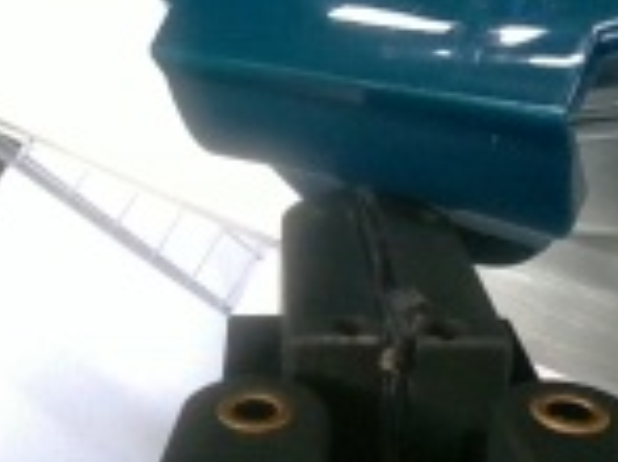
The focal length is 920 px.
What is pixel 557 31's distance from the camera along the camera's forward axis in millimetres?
80

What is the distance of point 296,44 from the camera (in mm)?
95

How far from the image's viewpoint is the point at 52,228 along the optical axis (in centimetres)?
51.3

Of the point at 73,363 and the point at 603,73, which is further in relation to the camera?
the point at 73,363

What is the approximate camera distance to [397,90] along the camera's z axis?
0.09 meters

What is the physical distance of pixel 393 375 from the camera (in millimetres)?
78

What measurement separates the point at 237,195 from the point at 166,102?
0.120 feet

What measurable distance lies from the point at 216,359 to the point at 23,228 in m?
0.18

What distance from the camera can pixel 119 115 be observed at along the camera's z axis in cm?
21.1

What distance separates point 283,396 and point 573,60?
3.8cm

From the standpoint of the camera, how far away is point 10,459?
447 mm

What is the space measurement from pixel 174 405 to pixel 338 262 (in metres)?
0.34

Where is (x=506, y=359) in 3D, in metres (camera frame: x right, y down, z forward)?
(0.017, 0.011, 0.078)

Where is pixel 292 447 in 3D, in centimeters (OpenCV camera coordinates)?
(-0.1, 1.6, 6.7)

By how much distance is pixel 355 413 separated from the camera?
0.08 meters

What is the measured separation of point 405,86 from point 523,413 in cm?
3.2

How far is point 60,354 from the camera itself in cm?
46.3

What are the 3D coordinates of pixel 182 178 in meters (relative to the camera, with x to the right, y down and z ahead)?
(-0.027, -0.011, 0.191)
